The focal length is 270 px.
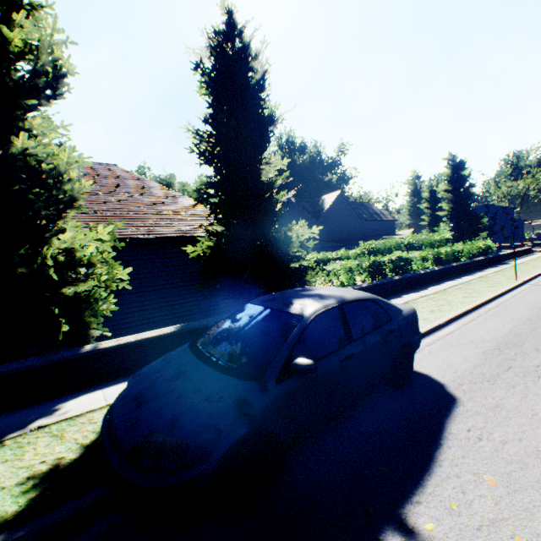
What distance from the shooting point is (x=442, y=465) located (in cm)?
275

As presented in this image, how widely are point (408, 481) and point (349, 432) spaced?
0.86 meters

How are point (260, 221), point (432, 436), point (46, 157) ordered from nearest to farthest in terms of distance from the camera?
point (432, 436)
point (46, 157)
point (260, 221)

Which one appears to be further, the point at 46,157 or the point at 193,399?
the point at 46,157

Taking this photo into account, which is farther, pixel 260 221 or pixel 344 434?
pixel 260 221

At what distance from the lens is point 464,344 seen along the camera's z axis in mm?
5859

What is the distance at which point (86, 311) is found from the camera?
5695mm

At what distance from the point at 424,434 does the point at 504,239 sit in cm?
7144

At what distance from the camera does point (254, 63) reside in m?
8.82

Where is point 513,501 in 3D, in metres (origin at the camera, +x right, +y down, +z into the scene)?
(2.06, 1.96, 2.29)

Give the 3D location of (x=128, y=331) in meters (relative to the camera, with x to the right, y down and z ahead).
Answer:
(-5.03, 2.16, 9.55)

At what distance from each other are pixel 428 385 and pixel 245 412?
337 centimetres

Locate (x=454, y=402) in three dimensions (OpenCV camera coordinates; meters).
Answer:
(2.58, 1.85, 3.79)

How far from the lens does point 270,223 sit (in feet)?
29.9

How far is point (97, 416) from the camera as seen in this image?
4188mm

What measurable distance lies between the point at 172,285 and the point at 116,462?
338 inches

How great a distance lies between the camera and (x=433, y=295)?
11016mm

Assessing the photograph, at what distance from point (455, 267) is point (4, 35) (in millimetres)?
20278

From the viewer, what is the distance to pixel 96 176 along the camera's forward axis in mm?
12344

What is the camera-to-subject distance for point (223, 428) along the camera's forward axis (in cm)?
235

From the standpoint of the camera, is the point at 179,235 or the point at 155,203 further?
the point at 155,203

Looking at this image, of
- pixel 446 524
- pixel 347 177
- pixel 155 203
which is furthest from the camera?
pixel 347 177

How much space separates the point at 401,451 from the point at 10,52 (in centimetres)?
940
